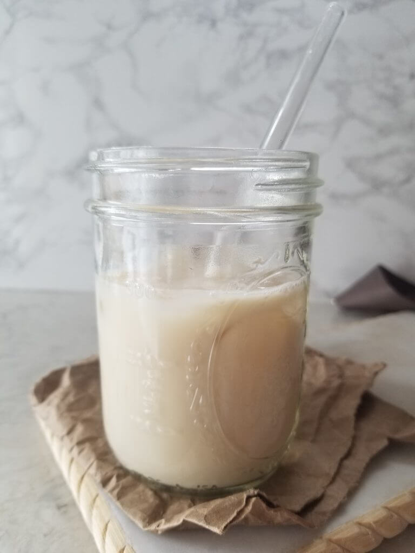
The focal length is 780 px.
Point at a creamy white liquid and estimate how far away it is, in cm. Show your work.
Location: (200, 378)
Edge pixels: (104, 400), (301, 355)
Apparent size = sqrt((301 - 104)^2 + (400 - 355)^2) = 202 px
True size ≈ 7.5 cm
Depth = focal length * true size / apparent size = 780 * 7.5 / 202 = 29.0 cm
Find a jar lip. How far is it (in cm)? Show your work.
Location: (199, 159)
Edge pixels: (89, 157), (317, 159)
Apparent size = sqrt((317 - 89)^2 + (159 - 157)^2) = 228 px
True size ≈ 7.9 cm
Depth = focal length * true size / apparent size = 780 * 7.9 / 228 = 27.0 cm
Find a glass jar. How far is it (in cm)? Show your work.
Location: (203, 308)
Edge pixels: (200, 493), (203, 150)
Apparent size = sqrt((203 - 200)^2 + (493 - 150)^2) = 343 px
True size ≈ 12.5 cm
Depth = focal length * true size / apparent size = 780 * 12.5 / 343 = 28.4 cm
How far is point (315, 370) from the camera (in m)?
0.392
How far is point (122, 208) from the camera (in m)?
0.275
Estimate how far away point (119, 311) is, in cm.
28.8
